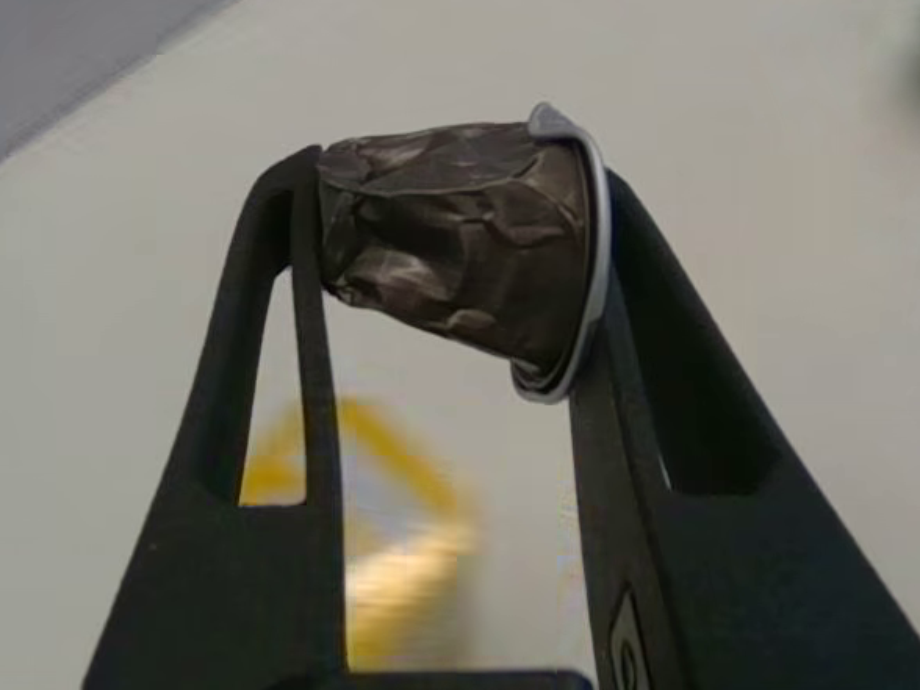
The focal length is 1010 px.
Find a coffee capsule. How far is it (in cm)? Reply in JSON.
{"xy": [465, 246], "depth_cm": 10.2}
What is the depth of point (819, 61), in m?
0.558
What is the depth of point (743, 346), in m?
0.488
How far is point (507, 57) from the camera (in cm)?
59.2
